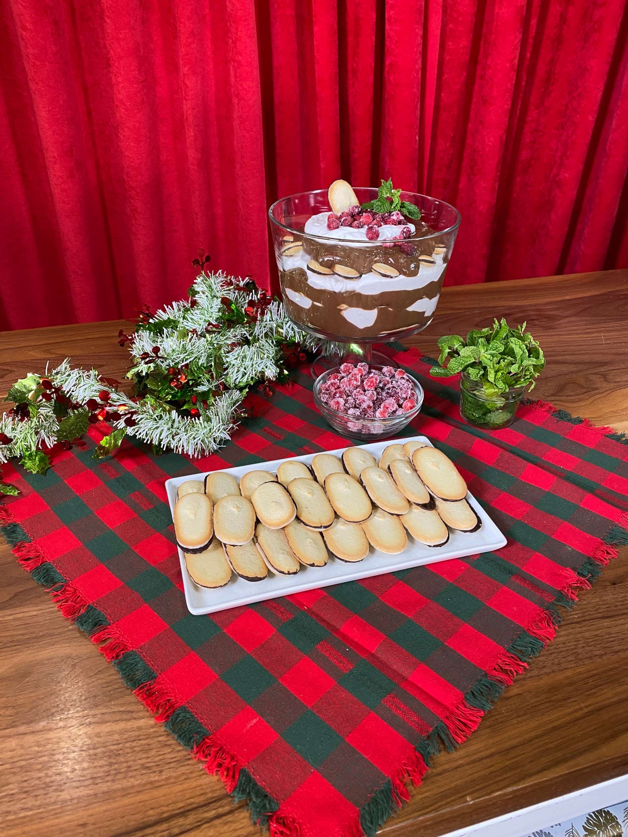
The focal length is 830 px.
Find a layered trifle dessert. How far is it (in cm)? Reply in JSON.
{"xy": [363, 265], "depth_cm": 82.8}
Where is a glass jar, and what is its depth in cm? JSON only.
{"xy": [487, 405], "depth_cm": 93.4}
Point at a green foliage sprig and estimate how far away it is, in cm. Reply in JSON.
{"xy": [492, 357], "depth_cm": 90.8}
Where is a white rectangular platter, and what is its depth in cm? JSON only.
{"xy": [334, 567], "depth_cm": 75.7}
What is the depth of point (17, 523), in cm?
81.5
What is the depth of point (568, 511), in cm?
83.8
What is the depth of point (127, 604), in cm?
74.1
